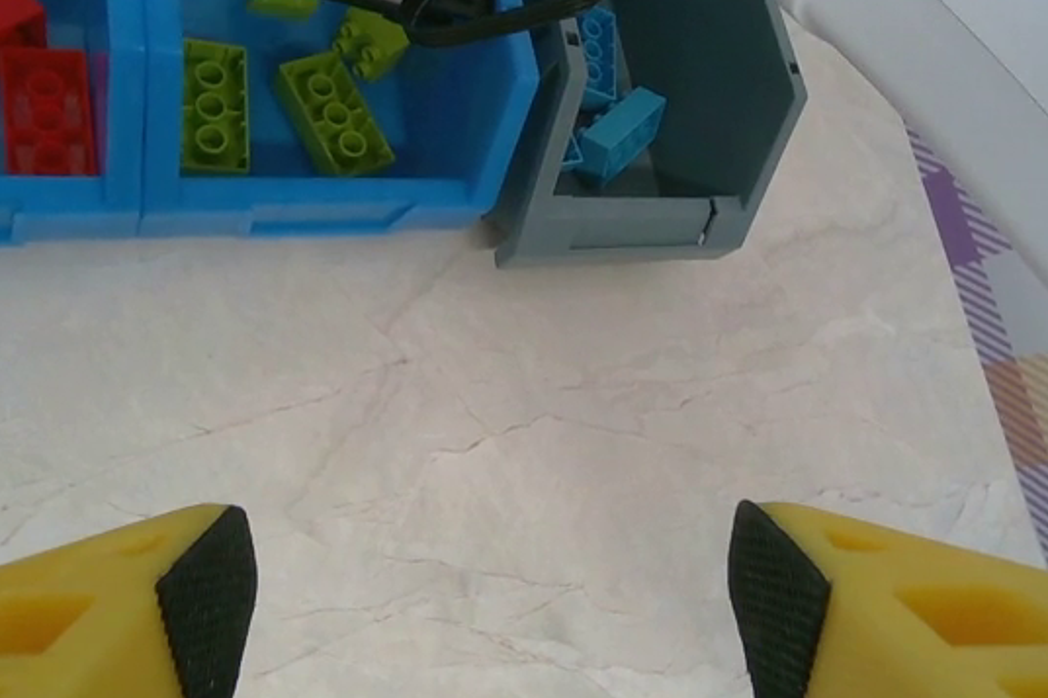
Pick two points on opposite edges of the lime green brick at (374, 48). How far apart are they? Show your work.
True size ≈ 3.3 cm
Edge pixels: (339, 31), (397, 60)
Apparent size = √((397 − 339)² + (60 − 31)²) = 65 px
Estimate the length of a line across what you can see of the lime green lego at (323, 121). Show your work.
True size ≈ 3.7 cm
Edge pixels: (300, 134), (363, 100)
Apparent size = √((363 − 300)² + (134 − 100)²) = 72 px
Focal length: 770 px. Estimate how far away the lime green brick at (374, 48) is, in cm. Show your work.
Distance from the camera = focal length × true size ÷ apparent size = 770 × 3.3 ÷ 65 = 39.1 cm
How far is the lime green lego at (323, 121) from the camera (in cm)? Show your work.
Distance from the camera = focal length × true size ÷ apparent size = 770 × 3.7 ÷ 72 = 39.6 cm
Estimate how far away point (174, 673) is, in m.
0.071
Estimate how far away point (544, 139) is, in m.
0.343
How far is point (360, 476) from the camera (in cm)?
34.7
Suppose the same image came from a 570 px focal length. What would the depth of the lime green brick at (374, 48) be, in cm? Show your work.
Distance from the camera = focal length × true size ÷ apparent size = 570 × 3.3 ÷ 65 = 28.9 cm
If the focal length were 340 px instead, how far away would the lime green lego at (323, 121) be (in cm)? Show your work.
Distance from the camera = focal length × true size ÷ apparent size = 340 × 3.7 ÷ 72 = 17.5 cm
